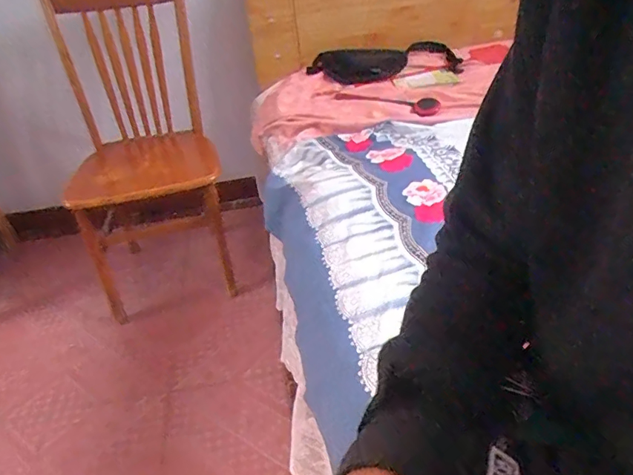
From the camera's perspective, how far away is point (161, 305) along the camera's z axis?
57.48 inches

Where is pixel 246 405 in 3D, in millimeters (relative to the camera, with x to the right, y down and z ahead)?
(-171, 411, 1175)

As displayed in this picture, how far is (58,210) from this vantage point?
1.670 meters

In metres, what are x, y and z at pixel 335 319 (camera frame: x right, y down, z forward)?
(0.030, 0.131, 0.769)

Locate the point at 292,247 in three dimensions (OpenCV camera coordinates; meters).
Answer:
(-0.047, 0.020, 0.956)

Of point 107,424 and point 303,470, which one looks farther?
point 107,424

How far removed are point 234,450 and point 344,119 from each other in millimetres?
859

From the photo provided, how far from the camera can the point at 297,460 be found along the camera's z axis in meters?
0.861

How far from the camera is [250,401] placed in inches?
46.75

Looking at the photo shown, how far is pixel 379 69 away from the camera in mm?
1417

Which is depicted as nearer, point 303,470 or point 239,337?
point 303,470

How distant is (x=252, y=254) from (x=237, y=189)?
336mm

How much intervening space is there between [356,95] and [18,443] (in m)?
1.210

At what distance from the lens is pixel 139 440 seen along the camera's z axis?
1104 millimetres

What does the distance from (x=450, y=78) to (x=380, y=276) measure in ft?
2.990

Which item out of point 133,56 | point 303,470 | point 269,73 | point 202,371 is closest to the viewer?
point 303,470

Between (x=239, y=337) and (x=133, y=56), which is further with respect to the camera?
(x=239, y=337)

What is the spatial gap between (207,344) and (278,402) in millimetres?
300

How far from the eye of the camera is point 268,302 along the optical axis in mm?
1505

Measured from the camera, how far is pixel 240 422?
1.133m

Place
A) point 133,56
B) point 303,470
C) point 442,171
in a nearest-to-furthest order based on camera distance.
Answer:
point 303,470 → point 442,171 → point 133,56

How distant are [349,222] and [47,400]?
899 millimetres

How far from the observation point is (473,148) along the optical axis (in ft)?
1.135
